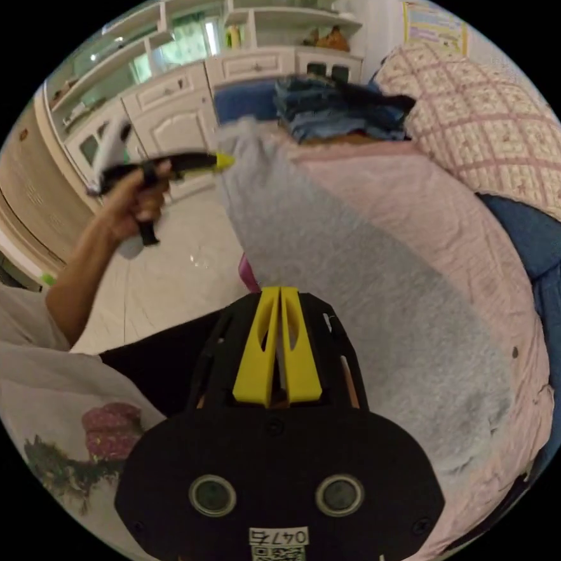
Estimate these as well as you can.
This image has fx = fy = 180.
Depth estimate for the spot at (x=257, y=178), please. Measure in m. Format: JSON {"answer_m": 0.542}
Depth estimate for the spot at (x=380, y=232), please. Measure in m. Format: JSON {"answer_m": 0.371}
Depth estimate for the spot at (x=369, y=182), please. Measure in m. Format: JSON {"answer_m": 0.485}
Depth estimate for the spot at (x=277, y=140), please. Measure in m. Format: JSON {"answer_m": 0.725}
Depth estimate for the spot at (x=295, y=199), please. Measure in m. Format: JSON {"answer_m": 0.456}
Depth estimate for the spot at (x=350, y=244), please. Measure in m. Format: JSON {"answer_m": 0.366}
